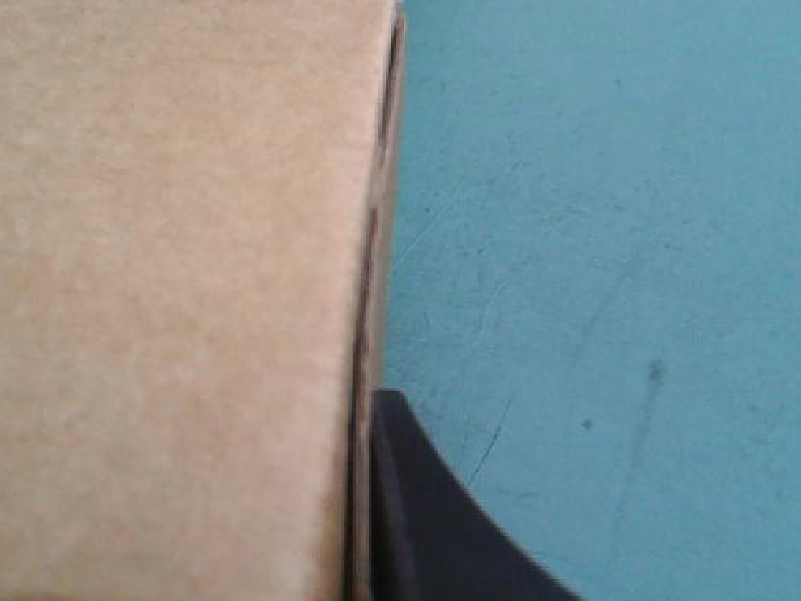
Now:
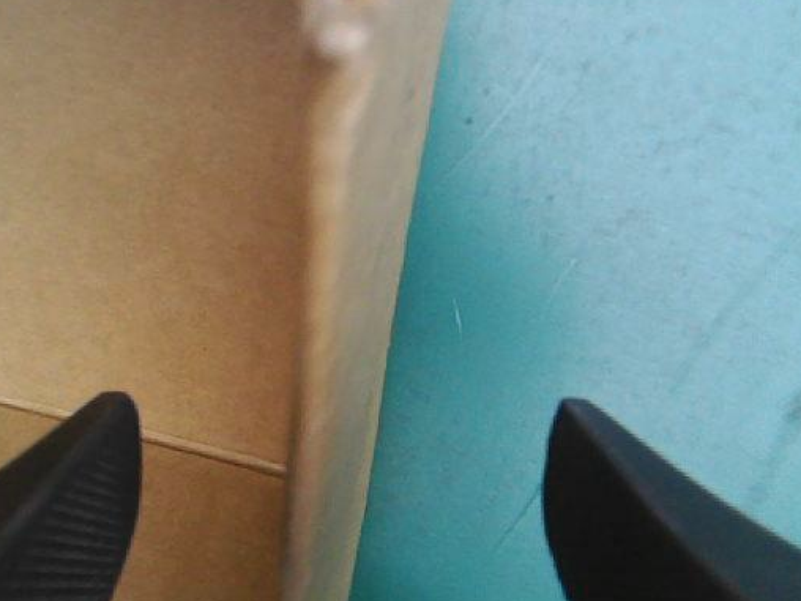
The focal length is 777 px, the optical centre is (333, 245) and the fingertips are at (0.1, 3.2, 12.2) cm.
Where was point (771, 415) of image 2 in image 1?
[640, 376]
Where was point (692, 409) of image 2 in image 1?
[589, 375]
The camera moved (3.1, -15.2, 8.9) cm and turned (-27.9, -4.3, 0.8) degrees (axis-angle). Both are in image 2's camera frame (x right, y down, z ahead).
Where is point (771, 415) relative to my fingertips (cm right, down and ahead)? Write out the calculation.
Match in image 1: (640, 376)
Lens distortion: small
Corrected for the turn = (640, 376) rotated by (27.9, 4.3, -0.8) degrees = (724, -20)
Shift in y = -20 - 415 = -435 px
Pixels from centre = -20 - 245 = -265 px
Depth = (focal length * move down - pixels from centre * move ahead) / shift = (777 * (-15.2) - (-265) * 8.9) / (-435) = (-11810.4 - (-2358.5)) / (-435) = -9451.9 / (-435) = 21.7 cm
Right of the camera = (x - centre x) * depth / focal length = (771 - 333) * 21.7 / 777 = 12.2 cm
Down from the camera = (y - centre y) * depth / focal length = (415 - 245) * 21.7 / 777 = 4.7 cm
From the fingertips = (right, down, depth) - fingertips = (12.2, 4.7, 21.7) - (0.1, 3.2, 12.2) = (12.1, 1.5, 9.5) cm
Would closing now pinch that exact spot? no
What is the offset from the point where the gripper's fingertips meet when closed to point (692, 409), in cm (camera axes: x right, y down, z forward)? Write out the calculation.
Match in image 1: (589, 375)
Lens distortion: small
Corrected for the turn = (589, 375) rotated by (27.9, 4.3, -0.8) degrees = (668, -20)
Shift in y = -20 - 409 = -429 px
Pixels from centre = -20 - 245 = -265 px
Depth = (focal length * move down - pixels from centre * move ahead) / shift = (777 * (-15.2) - (-265) * 8.9) / (-429) = (-11810.4 - (-2358.5)) / (-429) = -9451.9 / (-429) = 22.0 cm
Right of the camera = (x - centre x) * depth / focal length = (692 - 333) * 22.0 / 777 = 10.2 cm
Down from the camera = (y - centre y) * depth / focal length = (409 - 245) * 22.0 / 777 = 4.6 cm
From the fingertips = (right, down, depth) - fingertips = (10.2, 4.6, 22.0) - (0.1, 3.2, 12.2) = (10.1, 1.4, 9.8) cm
Would closing now pinch that exact spot? no
